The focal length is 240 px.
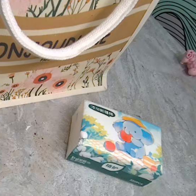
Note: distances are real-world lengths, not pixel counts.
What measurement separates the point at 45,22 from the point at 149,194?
31.5cm

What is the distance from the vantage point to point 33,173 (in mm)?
350

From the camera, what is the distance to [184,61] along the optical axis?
70.9 cm

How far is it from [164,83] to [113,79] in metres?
0.138

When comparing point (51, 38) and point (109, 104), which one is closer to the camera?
point (51, 38)

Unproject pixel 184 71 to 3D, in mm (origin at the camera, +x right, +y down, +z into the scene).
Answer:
(202, -54, 710)

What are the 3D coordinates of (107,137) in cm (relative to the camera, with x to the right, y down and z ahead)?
(1.3, 5.9, 38.6)

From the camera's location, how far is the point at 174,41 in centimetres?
77.5

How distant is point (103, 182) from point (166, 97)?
0.933 feet

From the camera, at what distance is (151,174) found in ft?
1.309

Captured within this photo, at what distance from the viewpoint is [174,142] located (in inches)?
21.24

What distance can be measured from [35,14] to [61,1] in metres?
0.032

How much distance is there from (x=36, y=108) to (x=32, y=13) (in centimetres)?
19.1

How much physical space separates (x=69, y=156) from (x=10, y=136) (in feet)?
0.331

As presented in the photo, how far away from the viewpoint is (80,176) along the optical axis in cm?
38.8

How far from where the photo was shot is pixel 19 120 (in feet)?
1.286

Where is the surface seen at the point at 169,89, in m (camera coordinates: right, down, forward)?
(0.155, -0.012, 0.639)

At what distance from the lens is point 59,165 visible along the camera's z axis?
382 millimetres

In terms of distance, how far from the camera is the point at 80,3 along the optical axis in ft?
0.996
